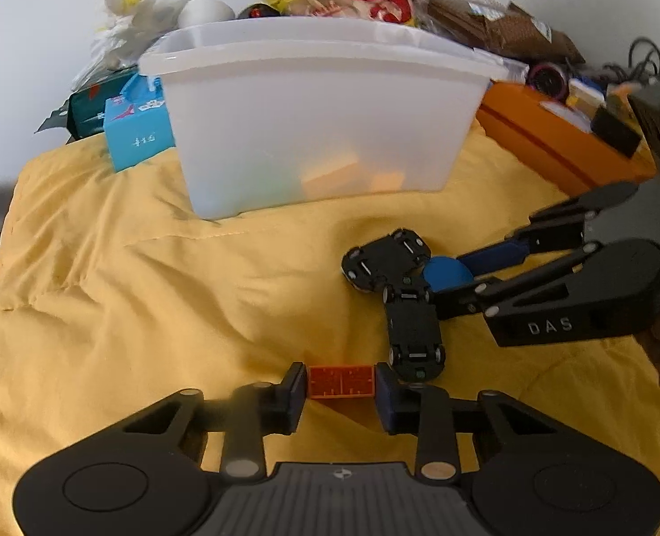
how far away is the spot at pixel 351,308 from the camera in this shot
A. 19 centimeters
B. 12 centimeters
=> A
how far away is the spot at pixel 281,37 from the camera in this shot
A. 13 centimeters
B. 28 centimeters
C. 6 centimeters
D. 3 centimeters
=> B
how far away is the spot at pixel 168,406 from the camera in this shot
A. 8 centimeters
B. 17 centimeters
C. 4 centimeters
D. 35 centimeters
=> A
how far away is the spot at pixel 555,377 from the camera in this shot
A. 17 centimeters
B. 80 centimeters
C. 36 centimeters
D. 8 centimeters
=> A
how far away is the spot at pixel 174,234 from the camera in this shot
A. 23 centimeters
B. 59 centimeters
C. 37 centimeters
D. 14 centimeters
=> A
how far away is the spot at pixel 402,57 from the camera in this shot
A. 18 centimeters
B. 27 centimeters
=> A
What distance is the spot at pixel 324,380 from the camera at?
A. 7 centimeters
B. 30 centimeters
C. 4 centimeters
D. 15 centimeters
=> D
